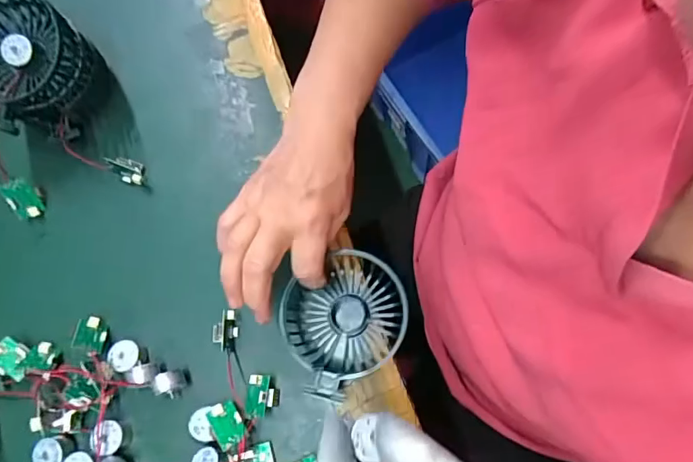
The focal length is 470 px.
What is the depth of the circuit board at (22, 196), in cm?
38.2
